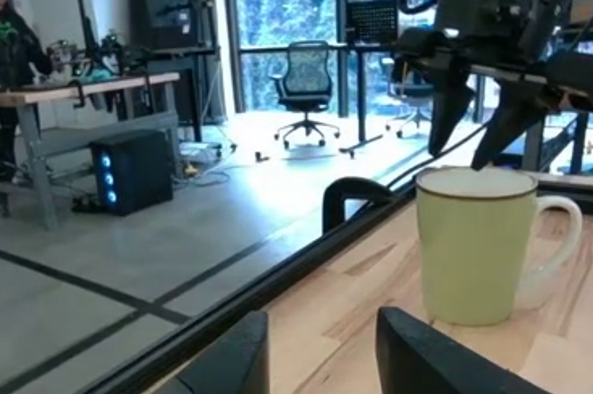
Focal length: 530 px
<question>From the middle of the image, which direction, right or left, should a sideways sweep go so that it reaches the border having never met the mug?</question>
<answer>Left.</answer>
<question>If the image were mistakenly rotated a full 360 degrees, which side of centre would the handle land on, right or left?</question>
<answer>Right.</answer>
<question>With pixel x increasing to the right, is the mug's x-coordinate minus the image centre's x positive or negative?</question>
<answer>Positive.</answer>
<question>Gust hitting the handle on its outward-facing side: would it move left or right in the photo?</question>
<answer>Left.</answer>
